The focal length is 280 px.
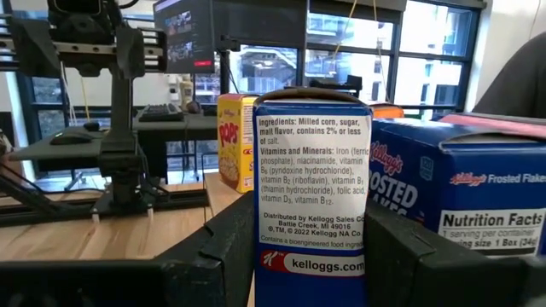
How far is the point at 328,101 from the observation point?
9.0 centimetres

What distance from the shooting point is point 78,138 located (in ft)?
3.331

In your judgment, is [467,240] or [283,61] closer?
[467,240]

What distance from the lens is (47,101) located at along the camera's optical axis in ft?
9.388

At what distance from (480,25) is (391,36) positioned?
159.0 centimetres

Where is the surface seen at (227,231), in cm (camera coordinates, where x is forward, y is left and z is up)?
(7.1, 1.3, -2.0)

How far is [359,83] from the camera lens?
94.95 inches

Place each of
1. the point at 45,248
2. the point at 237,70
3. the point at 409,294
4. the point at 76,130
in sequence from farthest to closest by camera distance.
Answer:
the point at 237,70, the point at 76,130, the point at 45,248, the point at 409,294

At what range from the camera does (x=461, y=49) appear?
438.9 cm

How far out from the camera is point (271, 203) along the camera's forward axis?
88 mm

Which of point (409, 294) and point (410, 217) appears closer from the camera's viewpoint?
point (409, 294)

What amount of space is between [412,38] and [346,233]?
15.737 feet

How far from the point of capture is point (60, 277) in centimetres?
3.5

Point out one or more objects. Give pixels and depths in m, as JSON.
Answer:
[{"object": "blue cereal box", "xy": [311, 200], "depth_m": 0.086}]

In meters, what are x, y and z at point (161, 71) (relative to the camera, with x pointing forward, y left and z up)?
(0.389, 0.165, 0.116)

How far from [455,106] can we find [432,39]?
1256 mm

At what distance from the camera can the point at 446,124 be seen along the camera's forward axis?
10.6cm

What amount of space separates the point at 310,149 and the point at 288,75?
3734 mm
